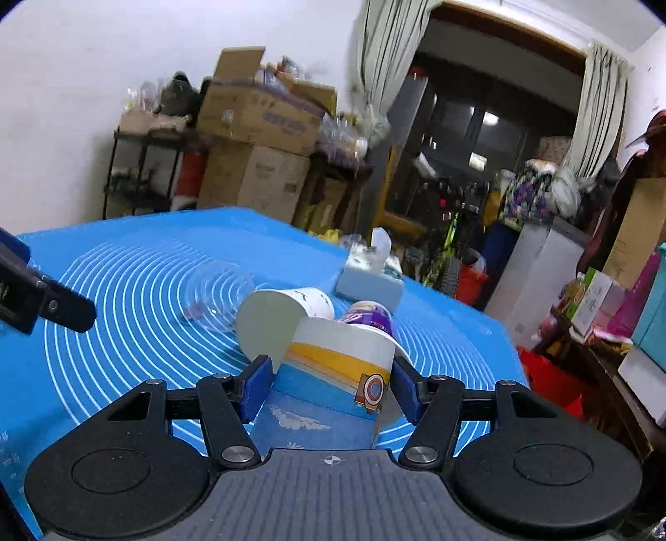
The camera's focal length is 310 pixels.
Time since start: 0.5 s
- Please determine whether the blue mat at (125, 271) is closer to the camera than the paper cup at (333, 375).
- No
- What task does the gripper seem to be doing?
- It seems to be picking up or handling paper cups on a table.
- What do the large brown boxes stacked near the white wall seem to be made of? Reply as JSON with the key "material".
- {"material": "cardboard"}
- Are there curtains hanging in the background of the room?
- Yes, there are.
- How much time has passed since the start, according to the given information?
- 0.5 s
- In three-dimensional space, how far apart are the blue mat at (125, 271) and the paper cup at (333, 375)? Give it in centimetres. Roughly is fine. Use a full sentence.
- The Euclidean distance from the blue mat at (125, 271) to the paper cup at (333, 375) measures 30 cm.
